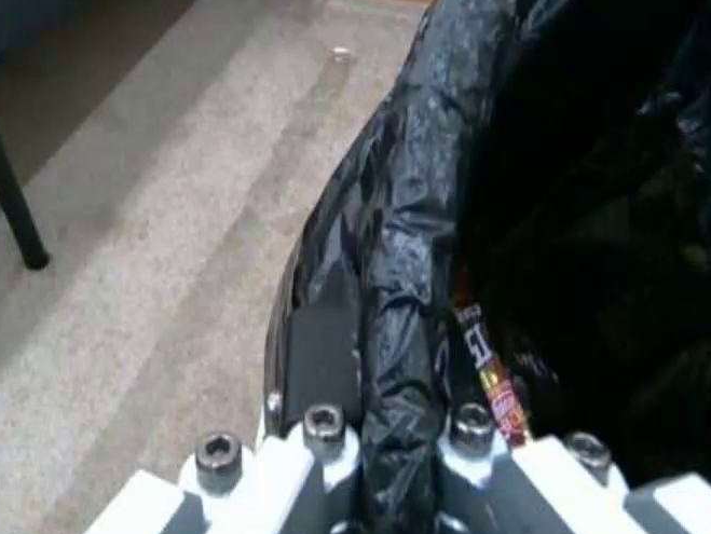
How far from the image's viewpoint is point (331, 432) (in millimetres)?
87

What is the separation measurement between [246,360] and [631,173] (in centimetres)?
40.3

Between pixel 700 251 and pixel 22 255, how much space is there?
66.3 centimetres

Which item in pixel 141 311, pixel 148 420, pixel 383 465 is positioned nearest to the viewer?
pixel 383 465

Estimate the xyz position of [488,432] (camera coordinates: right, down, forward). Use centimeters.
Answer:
(2.3, 2.2, 9.5)

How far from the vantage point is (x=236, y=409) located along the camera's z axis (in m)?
0.494

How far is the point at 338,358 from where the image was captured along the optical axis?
10.3 cm

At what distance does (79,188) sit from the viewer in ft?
2.225

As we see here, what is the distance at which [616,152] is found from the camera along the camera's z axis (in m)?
0.198

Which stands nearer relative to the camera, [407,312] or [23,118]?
[407,312]

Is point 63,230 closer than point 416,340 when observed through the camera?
No

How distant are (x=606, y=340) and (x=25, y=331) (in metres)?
0.556

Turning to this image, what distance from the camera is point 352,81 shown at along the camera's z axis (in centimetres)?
85.0

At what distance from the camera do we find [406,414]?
9.2 cm

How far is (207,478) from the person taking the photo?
3.42 inches

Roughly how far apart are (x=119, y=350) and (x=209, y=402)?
115 mm

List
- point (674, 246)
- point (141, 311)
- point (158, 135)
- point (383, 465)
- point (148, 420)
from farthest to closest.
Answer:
point (158, 135) → point (141, 311) → point (148, 420) → point (674, 246) → point (383, 465)

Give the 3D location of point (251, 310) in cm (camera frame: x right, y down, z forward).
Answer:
(-11.4, 3.6, 56.8)

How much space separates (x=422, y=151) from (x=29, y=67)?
968 mm

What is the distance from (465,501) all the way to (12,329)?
0.592 metres

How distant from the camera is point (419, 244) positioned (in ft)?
0.336

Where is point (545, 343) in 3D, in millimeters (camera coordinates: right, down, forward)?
(82, 25, 235)

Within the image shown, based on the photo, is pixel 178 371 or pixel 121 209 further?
pixel 121 209
